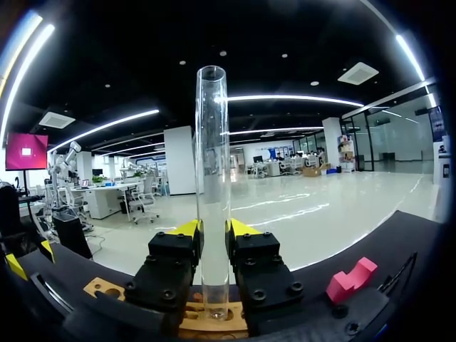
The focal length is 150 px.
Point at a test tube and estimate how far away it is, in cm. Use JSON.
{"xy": [211, 113], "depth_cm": 9.4}
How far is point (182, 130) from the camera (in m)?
4.907
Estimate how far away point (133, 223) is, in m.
2.508
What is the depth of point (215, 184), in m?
0.093
